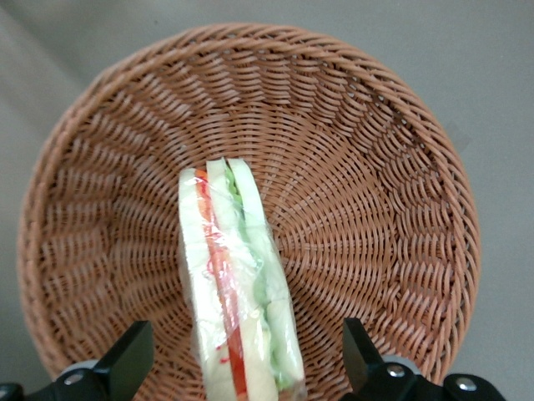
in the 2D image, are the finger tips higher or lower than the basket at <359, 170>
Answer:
lower
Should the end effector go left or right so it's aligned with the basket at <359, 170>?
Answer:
right
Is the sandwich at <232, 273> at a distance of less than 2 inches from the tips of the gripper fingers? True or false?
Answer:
true
